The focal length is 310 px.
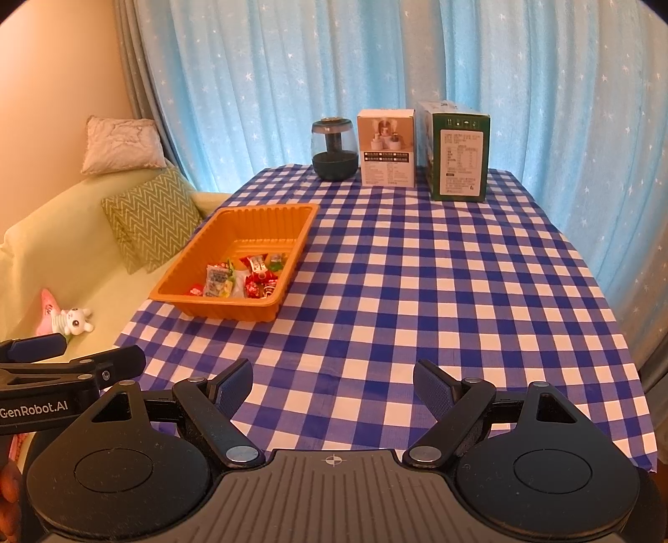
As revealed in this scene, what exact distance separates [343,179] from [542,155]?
25.57 inches

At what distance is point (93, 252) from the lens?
109.5cm

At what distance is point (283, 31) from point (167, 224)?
3.078 ft

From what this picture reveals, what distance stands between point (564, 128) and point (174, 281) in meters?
1.07

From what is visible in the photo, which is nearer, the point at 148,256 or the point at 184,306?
the point at 184,306

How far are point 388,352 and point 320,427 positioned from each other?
12.6 centimetres

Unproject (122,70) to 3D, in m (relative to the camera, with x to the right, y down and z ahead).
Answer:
(-1.193, -1.233, 1.123)

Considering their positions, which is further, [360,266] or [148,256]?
[148,256]

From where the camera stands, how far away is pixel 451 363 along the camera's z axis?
1.152 feet

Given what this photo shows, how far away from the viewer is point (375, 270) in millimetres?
503

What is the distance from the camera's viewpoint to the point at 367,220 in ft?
2.04

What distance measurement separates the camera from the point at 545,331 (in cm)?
35.8

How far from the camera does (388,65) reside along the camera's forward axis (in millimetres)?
826

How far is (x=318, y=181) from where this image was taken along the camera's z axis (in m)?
0.82

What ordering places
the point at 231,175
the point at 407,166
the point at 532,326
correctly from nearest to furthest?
the point at 532,326
the point at 407,166
the point at 231,175

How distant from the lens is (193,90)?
3.668ft

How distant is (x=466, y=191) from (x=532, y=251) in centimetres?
21.6

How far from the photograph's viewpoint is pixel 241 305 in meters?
0.38

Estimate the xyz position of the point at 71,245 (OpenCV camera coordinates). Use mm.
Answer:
(-1136, -188, 988)

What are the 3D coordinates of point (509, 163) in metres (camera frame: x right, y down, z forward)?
(0.545, -0.388, 0.802)

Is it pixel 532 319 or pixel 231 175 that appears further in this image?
pixel 231 175

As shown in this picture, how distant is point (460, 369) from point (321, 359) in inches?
6.72

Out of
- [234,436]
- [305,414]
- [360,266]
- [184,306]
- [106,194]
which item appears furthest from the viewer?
[106,194]
